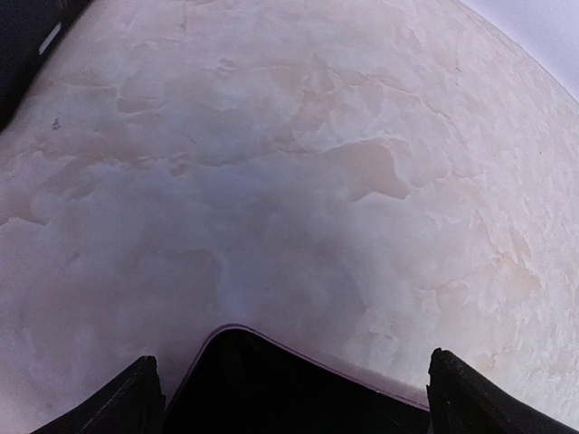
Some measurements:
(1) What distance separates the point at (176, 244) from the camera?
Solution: Depth: 10.9 cm.
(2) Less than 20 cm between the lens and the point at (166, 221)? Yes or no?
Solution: Yes
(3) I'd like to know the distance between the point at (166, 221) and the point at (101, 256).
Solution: I get 2.8 cm.
